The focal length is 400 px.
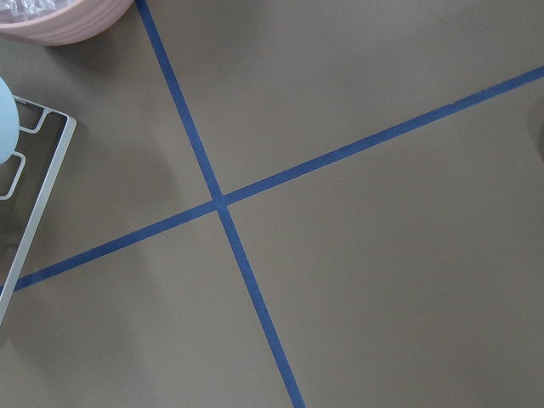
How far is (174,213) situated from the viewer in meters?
0.36

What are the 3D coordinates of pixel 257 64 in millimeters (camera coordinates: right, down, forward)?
(-14, -134, 372)

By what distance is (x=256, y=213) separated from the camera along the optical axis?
1.189 feet

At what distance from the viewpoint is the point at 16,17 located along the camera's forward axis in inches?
12.74

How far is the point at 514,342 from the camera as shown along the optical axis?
13.64 inches

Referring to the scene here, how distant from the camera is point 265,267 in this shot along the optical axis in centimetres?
35.9

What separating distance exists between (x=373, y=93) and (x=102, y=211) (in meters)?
0.27

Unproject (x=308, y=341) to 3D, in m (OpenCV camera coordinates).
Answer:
(0.033, 0.120, 0.353)

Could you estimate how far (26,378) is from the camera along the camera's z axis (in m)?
0.36

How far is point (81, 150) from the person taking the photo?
372mm

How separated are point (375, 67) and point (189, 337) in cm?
30.1

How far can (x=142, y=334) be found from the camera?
1.176ft

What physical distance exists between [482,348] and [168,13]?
422 mm

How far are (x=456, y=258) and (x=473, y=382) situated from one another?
0.355 feet

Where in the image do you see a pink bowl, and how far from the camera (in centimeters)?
[59,16], 28.3 centimeters
